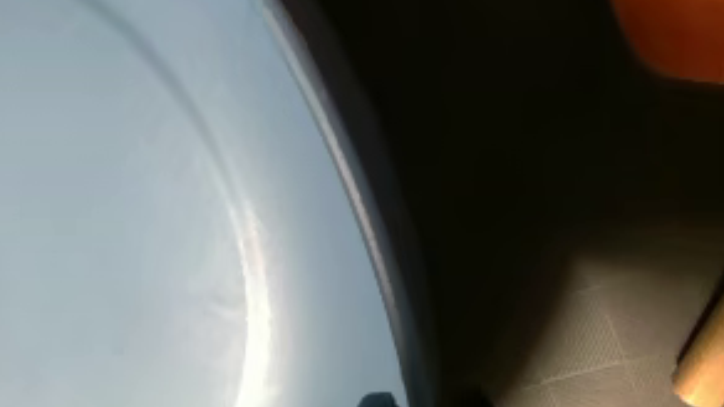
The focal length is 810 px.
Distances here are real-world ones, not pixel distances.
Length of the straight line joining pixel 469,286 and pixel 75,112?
Looks like 6.8 cm.
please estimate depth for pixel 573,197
11.3 cm.
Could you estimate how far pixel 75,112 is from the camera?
13.2 cm or so.
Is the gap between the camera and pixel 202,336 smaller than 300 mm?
Yes.
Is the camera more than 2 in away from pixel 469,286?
Yes.
